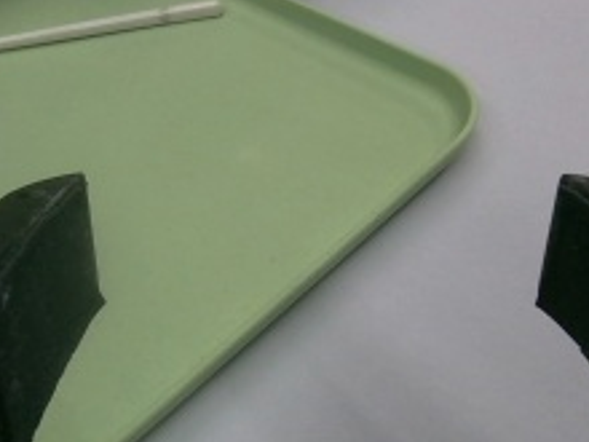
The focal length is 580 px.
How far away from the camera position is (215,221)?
215mm

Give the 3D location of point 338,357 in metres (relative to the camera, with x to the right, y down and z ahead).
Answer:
(0.013, 0.042, 0.177)

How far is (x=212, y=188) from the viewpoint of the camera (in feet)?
0.741

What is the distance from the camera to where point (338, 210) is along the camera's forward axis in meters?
0.211

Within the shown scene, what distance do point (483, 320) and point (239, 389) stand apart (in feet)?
0.253

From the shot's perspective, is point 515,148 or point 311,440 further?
point 515,148

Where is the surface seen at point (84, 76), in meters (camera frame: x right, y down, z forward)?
(-0.104, -0.072, 0.288)

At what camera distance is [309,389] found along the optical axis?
17.2cm

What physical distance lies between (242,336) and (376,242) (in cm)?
5.9

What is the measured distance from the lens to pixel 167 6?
322mm

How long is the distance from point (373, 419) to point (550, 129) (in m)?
0.135

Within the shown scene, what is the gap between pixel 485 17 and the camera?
0.922 feet

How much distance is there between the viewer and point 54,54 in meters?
0.304

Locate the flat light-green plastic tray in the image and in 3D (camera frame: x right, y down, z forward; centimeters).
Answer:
(228, 172), at (-2.6, -1.9, 23.1)

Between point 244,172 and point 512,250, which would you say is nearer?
point 512,250

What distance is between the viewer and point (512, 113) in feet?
0.772

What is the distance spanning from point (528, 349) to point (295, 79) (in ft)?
0.506
